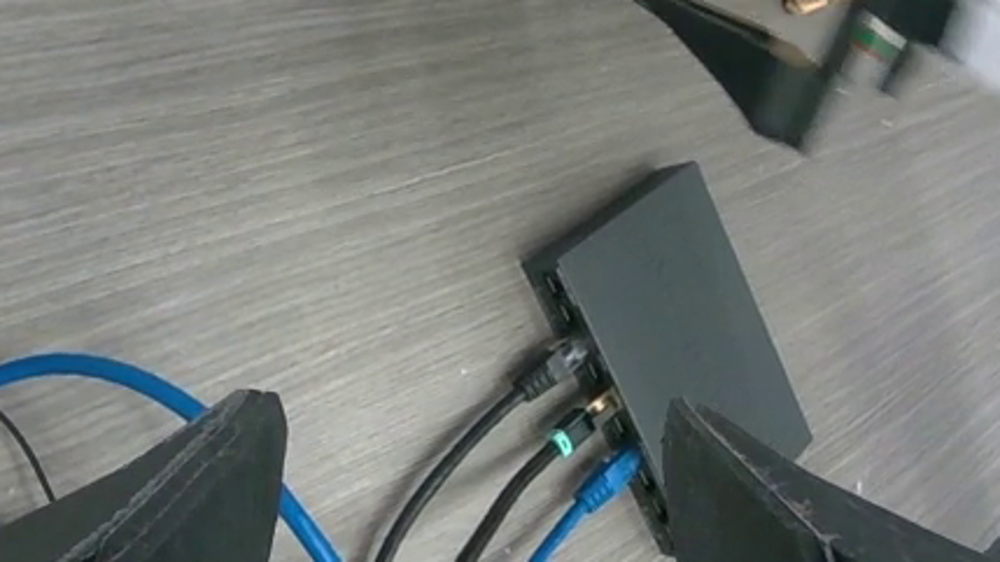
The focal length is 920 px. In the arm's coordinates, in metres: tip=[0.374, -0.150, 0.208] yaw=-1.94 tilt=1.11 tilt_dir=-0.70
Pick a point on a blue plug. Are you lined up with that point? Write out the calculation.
Blue plug: pixel (611, 479)
Going straight down, the gripper lands at: (158, 416)
Gap right in the image ≈ 0.189 m
Gap up in the image ≈ -0.026 m
Image right, in the arm's axes = (cos(yaw), sin(yaw)) = (cos(-1.94), sin(-1.94)) = (-0.361, -0.933)
Image up, in the arm's axes = (-sin(yaw), cos(yaw)) = (0.933, -0.361)
Move = gap right × image right + gap up × image up = 0.189 × (-0.361, -0.933) + (-0.026) × (0.933, -0.361) = (-0.092, -0.167) m
Goal = tip + move = (0.374, -0.150) + (-0.092, -0.167) = (0.282, -0.317) m
Length of the move = √((-0.092)² + (-0.167)²) = 0.191 m
Lined up (within 0.02 m)? 0.191 ≥ 0.02, so no
